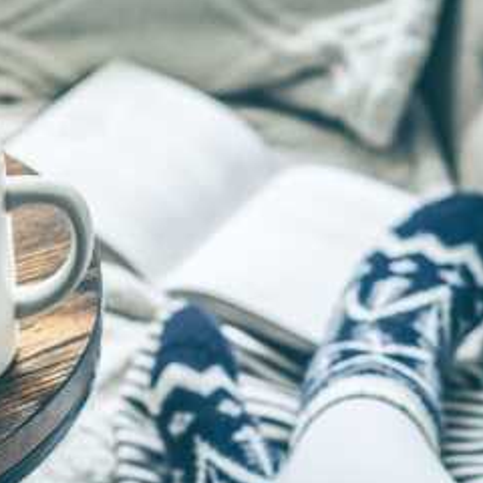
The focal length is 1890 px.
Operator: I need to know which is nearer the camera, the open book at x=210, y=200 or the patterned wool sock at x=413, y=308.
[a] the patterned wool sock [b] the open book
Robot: [a] the patterned wool sock
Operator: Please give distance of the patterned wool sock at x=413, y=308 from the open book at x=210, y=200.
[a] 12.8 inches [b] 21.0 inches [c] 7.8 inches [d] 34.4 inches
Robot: [c] 7.8 inches
